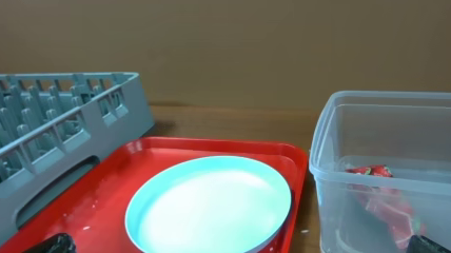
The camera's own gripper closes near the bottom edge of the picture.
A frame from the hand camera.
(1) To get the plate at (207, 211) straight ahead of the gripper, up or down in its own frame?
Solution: Down
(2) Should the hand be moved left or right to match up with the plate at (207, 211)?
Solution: Left
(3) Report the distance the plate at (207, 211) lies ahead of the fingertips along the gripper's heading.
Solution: About 24.6 cm
